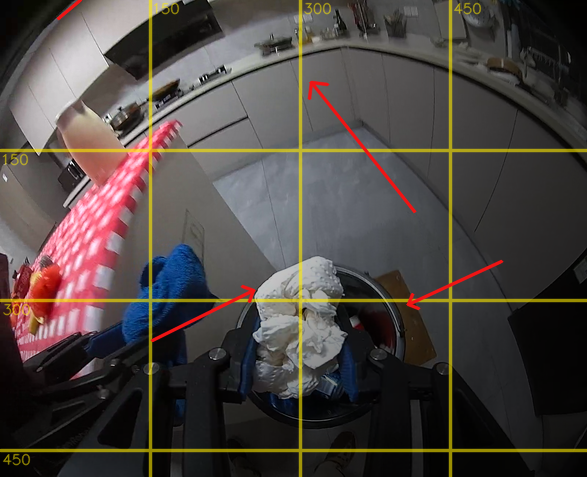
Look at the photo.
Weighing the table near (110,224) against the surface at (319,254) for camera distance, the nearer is the table near (110,224).
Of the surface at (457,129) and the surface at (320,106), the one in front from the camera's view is the surface at (457,129).
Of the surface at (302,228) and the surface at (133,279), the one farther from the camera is the surface at (302,228).
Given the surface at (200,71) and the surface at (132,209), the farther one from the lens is the surface at (200,71).
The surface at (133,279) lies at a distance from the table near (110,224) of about 89mm.
